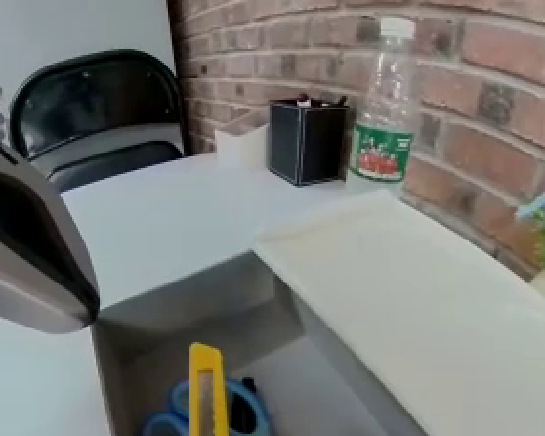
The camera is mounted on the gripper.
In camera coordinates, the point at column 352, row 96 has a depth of 17.9 inches.
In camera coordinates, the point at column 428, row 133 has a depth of 14.4 inches.
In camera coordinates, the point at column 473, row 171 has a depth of 12.9 inches.
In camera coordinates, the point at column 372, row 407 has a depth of 5.8 inches.
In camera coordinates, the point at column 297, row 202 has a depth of 16.6 inches.
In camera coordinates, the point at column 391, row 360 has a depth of 4.6 inches.
